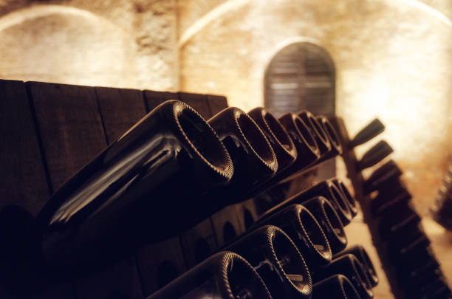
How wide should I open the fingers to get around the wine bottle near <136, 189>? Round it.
About 4 in.
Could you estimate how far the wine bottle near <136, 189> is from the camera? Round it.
About 21 in.
